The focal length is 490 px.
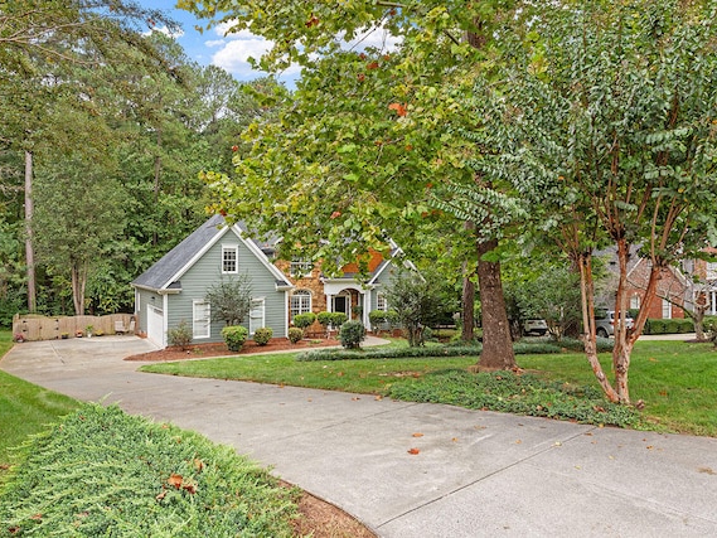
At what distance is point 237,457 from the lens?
3.74m

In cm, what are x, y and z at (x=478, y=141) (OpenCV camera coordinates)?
(152, -162, 628)

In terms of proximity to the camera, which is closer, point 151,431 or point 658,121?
point 151,431

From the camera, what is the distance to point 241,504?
291 centimetres

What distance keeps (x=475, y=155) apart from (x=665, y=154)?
2.02m

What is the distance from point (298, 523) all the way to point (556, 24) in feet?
20.4

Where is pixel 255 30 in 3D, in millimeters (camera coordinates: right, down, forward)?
(-1515, -3486, 7130)

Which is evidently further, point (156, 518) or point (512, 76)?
point (512, 76)

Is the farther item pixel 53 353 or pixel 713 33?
pixel 53 353

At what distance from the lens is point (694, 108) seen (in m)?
5.16

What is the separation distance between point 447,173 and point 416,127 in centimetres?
74

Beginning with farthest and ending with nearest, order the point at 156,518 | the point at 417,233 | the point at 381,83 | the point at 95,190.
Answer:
the point at 95,190 > the point at 417,233 > the point at 381,83 > the point at 156,518

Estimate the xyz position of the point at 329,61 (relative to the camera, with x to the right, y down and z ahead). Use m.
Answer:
(-0.45, -3.18, 7.48)

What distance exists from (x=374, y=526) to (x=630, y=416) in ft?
12.5

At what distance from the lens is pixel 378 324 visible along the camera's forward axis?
24.4 metres

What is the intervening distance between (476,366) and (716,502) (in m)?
5.27

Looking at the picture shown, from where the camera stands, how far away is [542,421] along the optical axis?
5.70m

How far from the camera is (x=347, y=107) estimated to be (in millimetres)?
7221

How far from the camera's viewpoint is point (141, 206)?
2968 cm

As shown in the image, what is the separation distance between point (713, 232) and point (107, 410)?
243 inches

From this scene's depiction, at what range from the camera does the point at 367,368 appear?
427 inches

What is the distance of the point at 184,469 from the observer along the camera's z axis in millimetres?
3203

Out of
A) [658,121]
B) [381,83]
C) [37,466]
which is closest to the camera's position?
[37,466]
